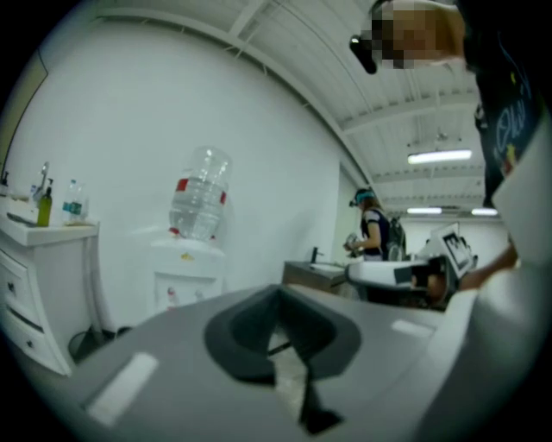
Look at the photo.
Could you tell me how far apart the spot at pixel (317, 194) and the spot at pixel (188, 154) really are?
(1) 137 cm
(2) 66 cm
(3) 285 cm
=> (1) 137 cm
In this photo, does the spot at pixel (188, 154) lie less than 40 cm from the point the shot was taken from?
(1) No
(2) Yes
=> (1) No
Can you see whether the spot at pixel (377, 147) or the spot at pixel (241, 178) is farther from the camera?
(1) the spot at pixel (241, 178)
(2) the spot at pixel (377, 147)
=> (2) the spot at pixel (377, 147)
